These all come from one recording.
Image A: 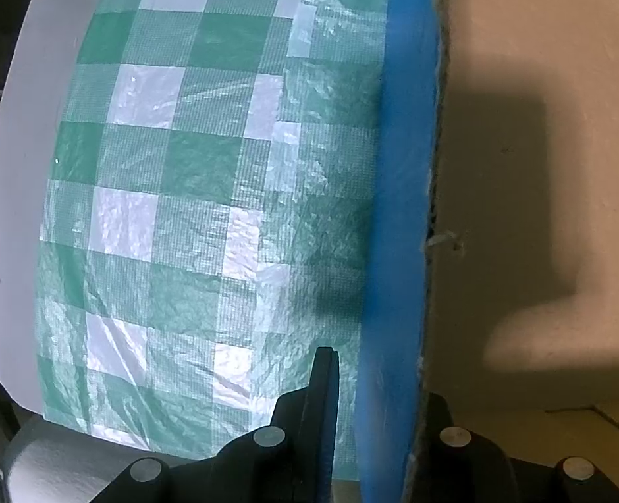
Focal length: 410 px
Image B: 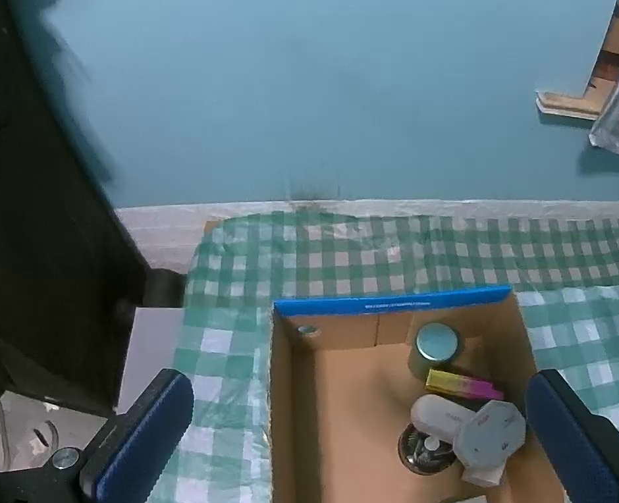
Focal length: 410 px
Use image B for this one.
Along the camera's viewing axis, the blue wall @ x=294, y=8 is 577 mm out.
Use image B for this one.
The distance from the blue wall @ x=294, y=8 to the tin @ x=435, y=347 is 554 mm.
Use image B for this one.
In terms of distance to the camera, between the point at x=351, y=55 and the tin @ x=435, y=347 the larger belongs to the point at x=351, y=55.
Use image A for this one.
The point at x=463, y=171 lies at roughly 160 mm from the camera.
